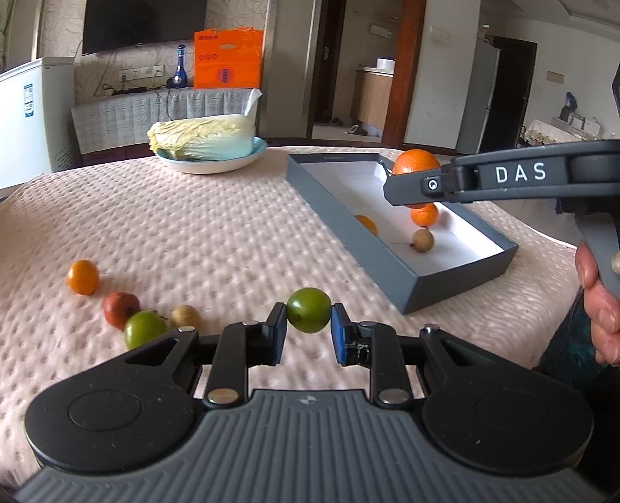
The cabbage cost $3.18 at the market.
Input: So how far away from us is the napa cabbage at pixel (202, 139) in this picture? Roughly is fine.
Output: 440 mm.
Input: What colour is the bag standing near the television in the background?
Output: The bag is bright orange.
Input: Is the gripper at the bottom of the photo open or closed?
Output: It is closed around a small round fruit.
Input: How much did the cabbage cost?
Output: $3.18
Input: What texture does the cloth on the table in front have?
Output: The cloth has a quilted, dimpled texture.
